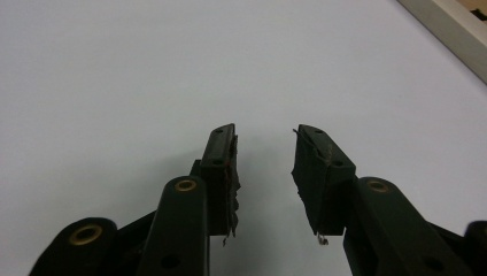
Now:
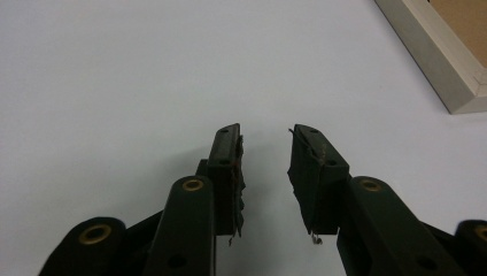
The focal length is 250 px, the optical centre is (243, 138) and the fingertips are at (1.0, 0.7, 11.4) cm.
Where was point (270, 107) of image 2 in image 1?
[276, 111]
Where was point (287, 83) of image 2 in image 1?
[295, 88]
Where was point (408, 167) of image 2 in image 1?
[425, 174]
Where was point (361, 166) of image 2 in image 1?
[374, 172]
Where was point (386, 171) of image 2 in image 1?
[404, 178]
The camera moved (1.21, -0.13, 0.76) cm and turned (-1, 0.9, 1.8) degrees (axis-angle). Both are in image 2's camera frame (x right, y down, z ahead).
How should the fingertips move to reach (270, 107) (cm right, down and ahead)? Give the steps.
Same point in image 1: (276, 111)
Lens distortion: small
Corrected for the turn = (276, 111) rotated by (1, -0.9, -1.8) degrees = (271, 106)
Parallax in x = 271 - 270 = 1 px, too small to triangulate
Estimated depth ≈ 18.1 cm
Right of the camera = (x - centre x) * depth / focal length = (270 - 243) * 18.1 / 250 = 2.0 cm
Down from the camera = (y - centre y) * depth / focal length = (107 - 138) * 18.1 / 250 = -2.2 cm
Offset = (right, down, depth) - fingertips = (2.0, -2.2, 18.1) - (1.0, 0.7, 11.4) = (1.0, -2.9, 6.7) cm
Between the fingers? no
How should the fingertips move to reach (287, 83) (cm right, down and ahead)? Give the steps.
Same point in image 1: (295, 88)
Lens distortion: small
Corrected for the turn = (295, 88) rotated by (1, -0.9, -1.8) degrees = (289, 82)
Parallax in x = 289 - 287 = 2 px, too small to triangulate
Estimated depth ≈ 19.5 cm
Right of the camera = (x - centre x) * depth / focal length = (287 - 243) * 19.5 / 250 = 3.4 cm
Down from the camera = (y - centre y) * depth / focal length = (83 - 138) * 19.5 / 250 = -4.3 cm
Offset = (right, down, depth) - fingertips = (3.4, -4.3, 19.5) - (1.0, 0.7, 11.4) = (2.4, -5.0, 8.1) cm
Between the fingers? no
